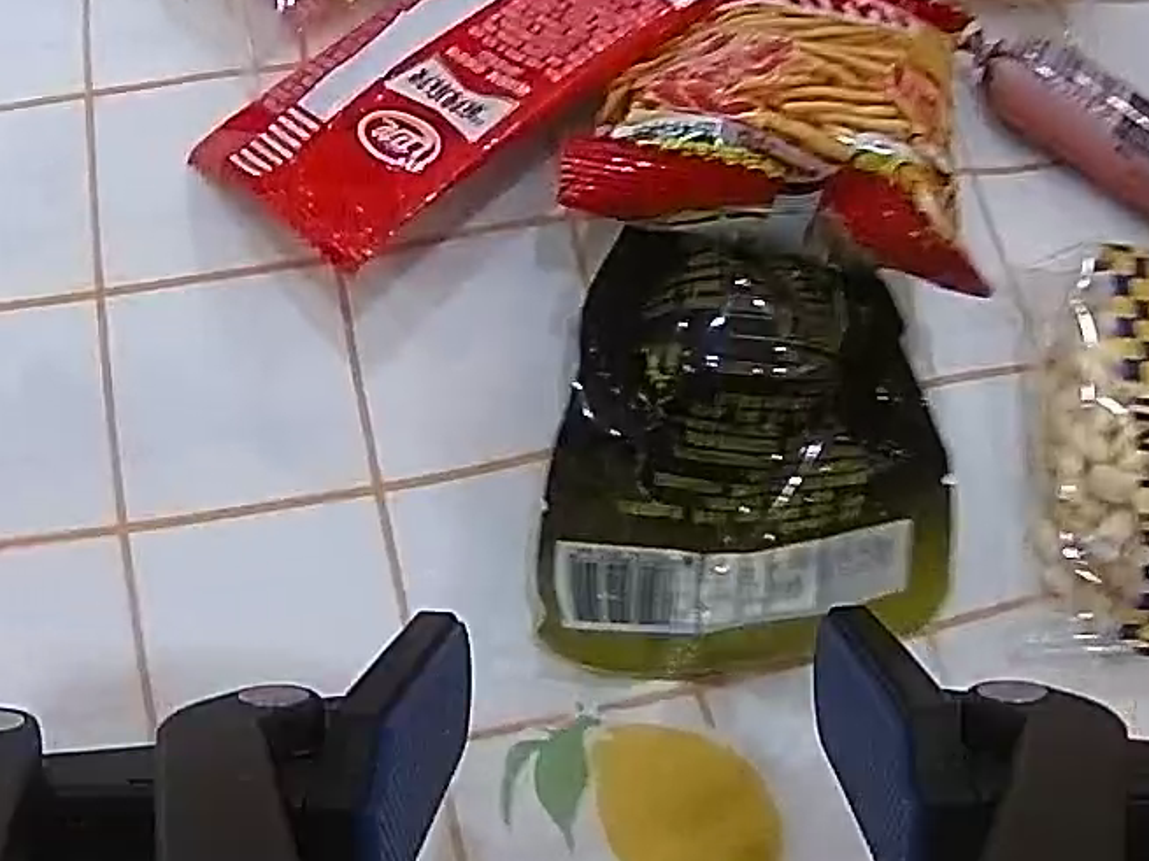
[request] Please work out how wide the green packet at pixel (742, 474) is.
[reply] 74 millimetres
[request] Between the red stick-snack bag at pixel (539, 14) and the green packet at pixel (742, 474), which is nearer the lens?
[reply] The green packet
